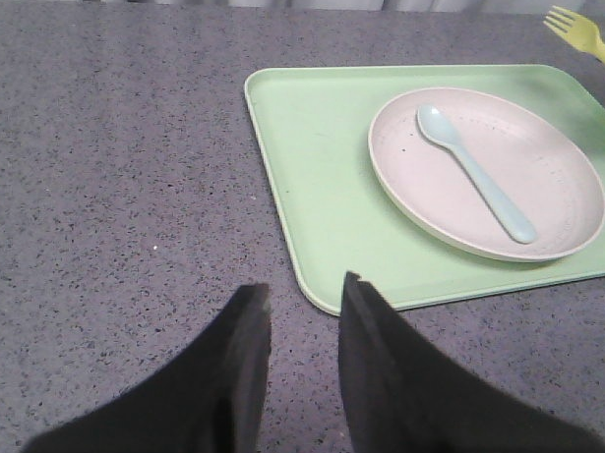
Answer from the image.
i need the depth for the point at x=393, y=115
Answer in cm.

44.1

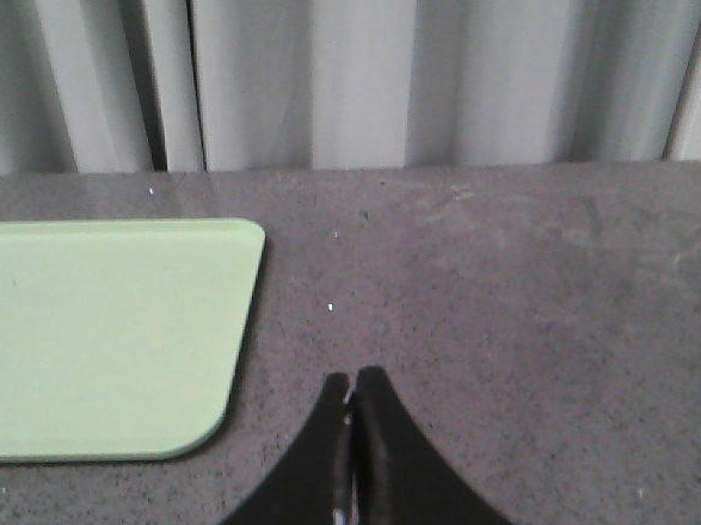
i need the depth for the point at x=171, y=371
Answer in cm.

40.4

